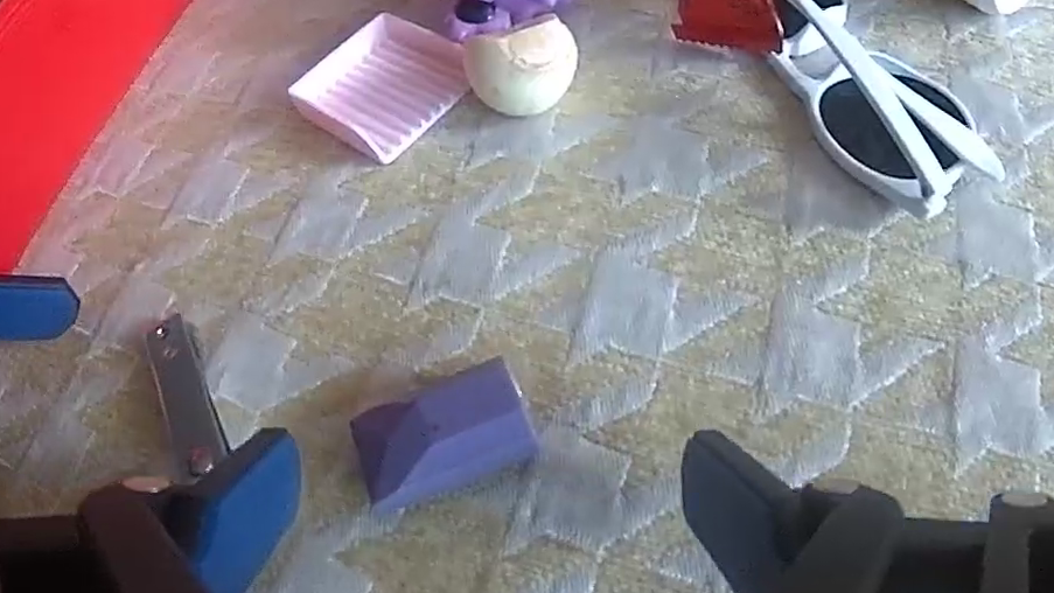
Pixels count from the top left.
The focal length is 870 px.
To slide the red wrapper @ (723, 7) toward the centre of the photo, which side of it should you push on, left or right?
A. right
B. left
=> A.
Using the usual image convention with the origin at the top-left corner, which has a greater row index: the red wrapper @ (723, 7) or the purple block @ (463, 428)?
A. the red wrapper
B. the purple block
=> B.
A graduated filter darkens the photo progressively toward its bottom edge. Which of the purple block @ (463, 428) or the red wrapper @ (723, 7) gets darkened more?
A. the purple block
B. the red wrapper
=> A.
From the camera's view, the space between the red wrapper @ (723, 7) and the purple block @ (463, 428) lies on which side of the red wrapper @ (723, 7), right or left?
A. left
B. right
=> A.
